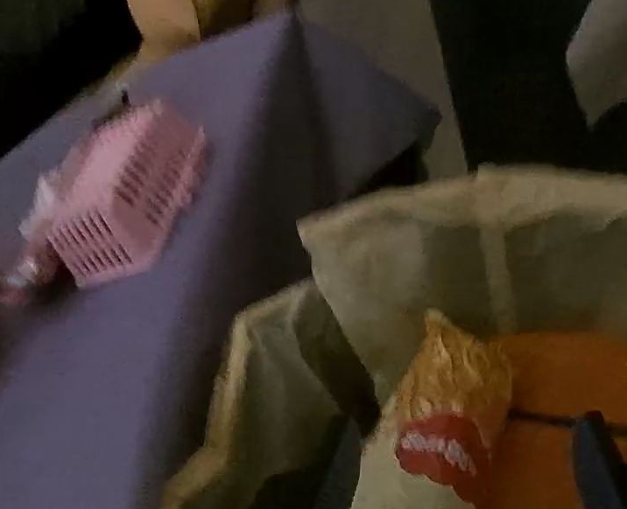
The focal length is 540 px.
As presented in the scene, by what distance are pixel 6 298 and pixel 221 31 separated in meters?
0.321

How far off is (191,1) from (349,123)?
20.3 cm

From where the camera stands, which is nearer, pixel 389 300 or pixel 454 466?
pixel 454 466

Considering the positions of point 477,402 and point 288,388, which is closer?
point 477,402

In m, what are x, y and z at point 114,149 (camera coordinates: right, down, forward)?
(-0.093, -0.047, 0.234)

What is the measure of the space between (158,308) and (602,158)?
31.3cm

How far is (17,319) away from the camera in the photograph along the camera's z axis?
9.87 inches

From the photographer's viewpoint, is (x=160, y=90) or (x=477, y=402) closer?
(x=477, y=402)

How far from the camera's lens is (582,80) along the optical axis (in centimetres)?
30.4

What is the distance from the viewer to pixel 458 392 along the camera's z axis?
0.154 meters

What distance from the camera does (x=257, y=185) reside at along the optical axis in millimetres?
259

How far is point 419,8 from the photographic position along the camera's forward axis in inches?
68.59

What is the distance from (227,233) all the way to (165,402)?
8.1cm

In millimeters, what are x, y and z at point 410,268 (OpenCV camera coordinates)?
(37, 5, 208)

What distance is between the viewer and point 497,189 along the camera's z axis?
0.191m

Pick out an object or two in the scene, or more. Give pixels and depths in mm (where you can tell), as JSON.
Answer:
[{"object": "orange bag", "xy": [622, 405]}, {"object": "noodle snack bag", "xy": [438, 475], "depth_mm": 135}]

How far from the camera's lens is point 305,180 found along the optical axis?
32.6 centimetres

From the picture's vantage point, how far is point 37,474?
0.171m
